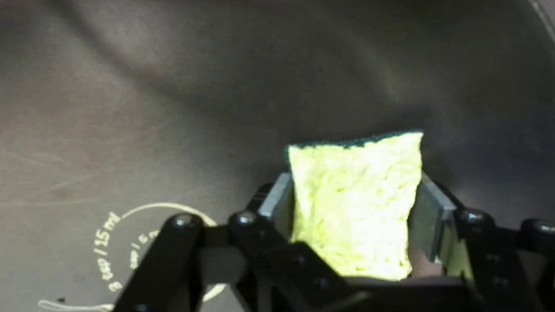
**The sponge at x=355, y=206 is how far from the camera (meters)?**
around 0.148 meters

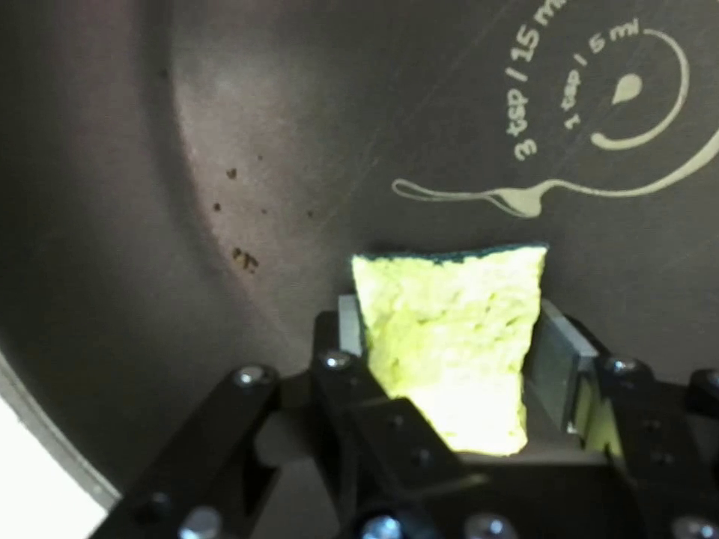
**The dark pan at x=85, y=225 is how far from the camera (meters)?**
around 0.140 meters

